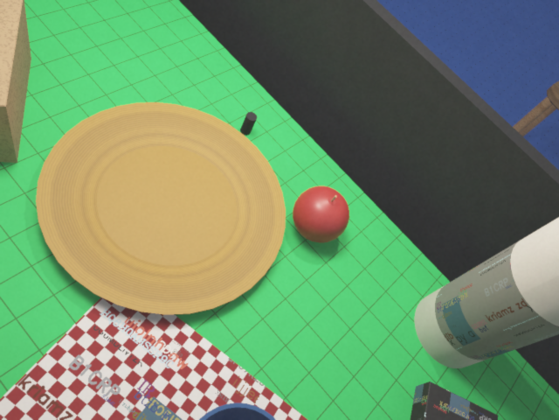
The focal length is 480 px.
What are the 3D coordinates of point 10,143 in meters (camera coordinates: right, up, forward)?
(-0.258, 0.063, 0.459)

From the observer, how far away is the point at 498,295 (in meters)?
0.436

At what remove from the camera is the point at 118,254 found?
0.466 meters

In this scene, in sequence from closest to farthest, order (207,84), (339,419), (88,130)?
1. (339,419)
2. (88,130)
3. (207,84)

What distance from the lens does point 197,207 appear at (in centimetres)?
52.4

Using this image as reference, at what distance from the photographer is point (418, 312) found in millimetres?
549

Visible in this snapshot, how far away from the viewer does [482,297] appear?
0.454 metres

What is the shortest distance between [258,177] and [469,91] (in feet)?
0.847

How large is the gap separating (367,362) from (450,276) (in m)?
0.240

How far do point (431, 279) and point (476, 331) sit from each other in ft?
0.412

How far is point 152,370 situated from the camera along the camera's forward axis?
0.430 m

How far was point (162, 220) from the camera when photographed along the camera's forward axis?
0.503 metres

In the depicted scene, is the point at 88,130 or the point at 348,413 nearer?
the point at 348,413

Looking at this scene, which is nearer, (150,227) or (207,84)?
(150,227)

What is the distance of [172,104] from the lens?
0.568 meters

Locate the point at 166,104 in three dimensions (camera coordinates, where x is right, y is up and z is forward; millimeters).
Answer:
(-134, 124, 565)

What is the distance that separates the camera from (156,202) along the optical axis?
511 millimetres

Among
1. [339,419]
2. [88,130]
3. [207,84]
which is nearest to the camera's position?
[339,419]

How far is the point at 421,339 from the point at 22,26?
21.12 inches

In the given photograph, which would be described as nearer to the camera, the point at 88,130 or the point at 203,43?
the point at 88,130

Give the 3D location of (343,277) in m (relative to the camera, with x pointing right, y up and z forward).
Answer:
(0.074, -0.078, 0.549)

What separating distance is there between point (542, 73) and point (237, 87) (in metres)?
2.192

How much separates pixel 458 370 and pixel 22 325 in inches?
17.70
